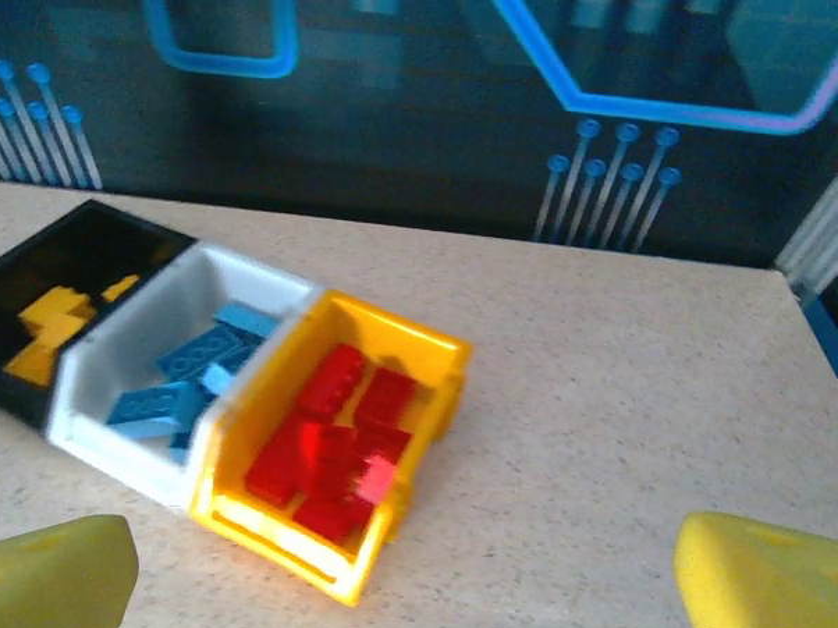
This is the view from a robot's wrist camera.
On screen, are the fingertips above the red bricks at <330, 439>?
no

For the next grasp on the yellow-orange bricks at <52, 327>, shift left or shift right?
left

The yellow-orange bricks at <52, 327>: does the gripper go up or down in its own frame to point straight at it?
down

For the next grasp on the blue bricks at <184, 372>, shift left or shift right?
left

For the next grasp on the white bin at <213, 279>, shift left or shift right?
left

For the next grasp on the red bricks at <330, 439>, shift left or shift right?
left

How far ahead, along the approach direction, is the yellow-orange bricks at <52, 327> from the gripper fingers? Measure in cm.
31.2

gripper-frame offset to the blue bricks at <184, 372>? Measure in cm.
16.6 to the left, then 13.7 down, then 29.8 forward

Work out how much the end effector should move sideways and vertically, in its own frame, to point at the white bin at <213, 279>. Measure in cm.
15.4 to the left, then 8.3 down

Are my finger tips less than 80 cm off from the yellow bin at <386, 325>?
yes

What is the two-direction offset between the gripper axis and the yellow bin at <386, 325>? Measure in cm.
0.9 to the left, then 9.5 down

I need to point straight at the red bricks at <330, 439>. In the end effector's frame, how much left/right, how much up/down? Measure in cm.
4.5 to the left, then 15.0 down

